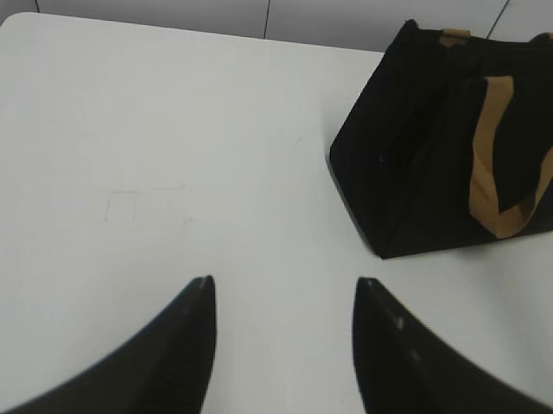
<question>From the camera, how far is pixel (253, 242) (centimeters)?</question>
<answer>43.6</answer>
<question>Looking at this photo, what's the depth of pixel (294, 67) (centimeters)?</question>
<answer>67.2</answer>
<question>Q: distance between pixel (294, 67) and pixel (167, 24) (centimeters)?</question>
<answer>26.4</answer>
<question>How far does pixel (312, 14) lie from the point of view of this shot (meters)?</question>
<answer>0.774</answer>
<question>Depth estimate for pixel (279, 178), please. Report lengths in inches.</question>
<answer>19.8</answer>
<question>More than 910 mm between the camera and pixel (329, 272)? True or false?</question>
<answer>false</answer>
